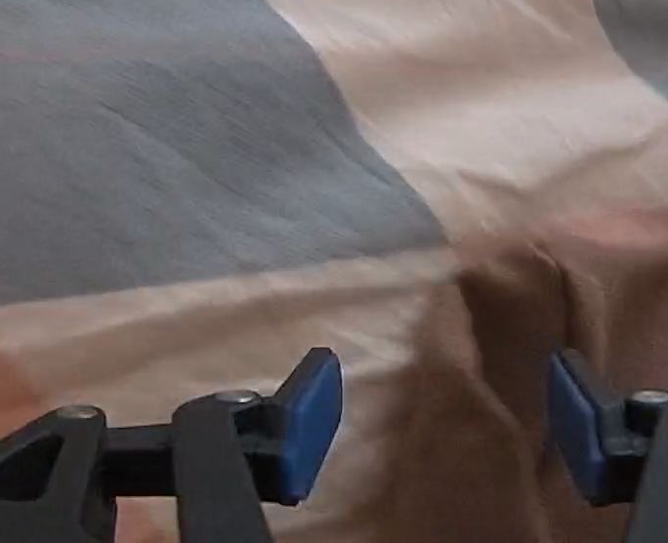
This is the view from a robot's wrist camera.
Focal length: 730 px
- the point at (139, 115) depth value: 0.191 meters.
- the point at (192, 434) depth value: 0.095 meters.
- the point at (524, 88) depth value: 0.248 meters.
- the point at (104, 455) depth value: 0.092 meters.
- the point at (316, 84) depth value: 0.215 meters.
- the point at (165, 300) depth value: 0.184 meters.
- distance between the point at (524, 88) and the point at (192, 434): 0.195 meters.
